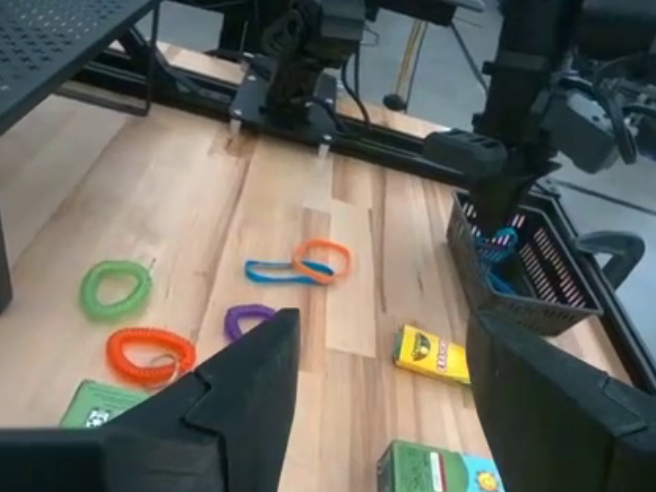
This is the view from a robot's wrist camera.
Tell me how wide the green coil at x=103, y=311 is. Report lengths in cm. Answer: About 4.6 centimeters, judging by the image.
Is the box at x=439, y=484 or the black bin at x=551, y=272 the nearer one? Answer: Pretty sure it's the box.
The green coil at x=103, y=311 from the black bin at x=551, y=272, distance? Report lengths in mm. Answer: It comes to 410 millimeters.
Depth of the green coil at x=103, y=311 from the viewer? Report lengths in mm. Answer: It's 349 millimeters away.
